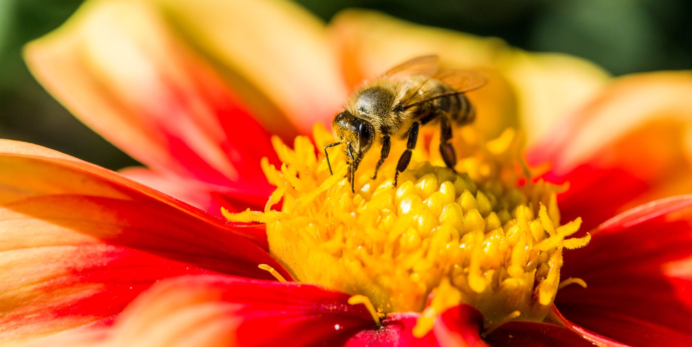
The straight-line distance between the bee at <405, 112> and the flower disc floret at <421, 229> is 0.5 in.
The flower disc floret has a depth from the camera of 3.1 in.
